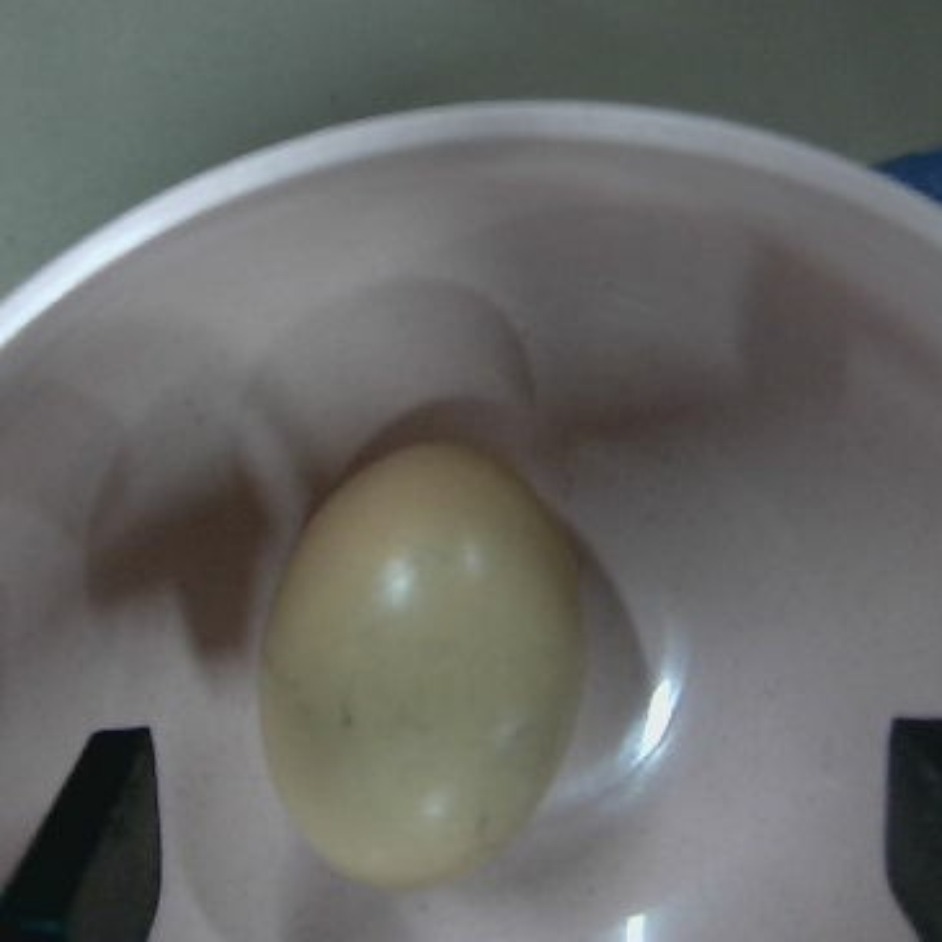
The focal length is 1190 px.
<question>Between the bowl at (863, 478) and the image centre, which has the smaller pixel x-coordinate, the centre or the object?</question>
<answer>the centre</answer>
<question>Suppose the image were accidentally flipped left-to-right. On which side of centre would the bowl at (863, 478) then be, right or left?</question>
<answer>left</answer>
